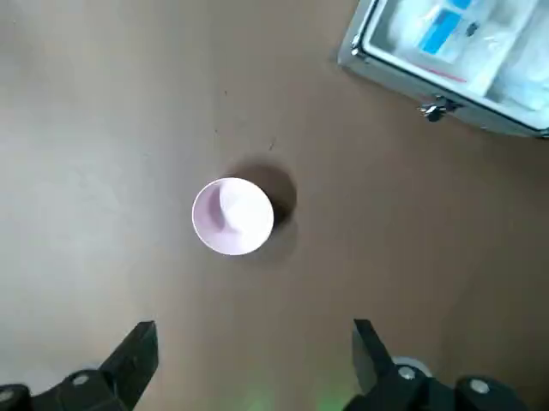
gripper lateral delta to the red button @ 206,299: no red button in this image
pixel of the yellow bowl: not in the image
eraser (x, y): not in the image
end effector approach distance the pink bowl: 37.2cm
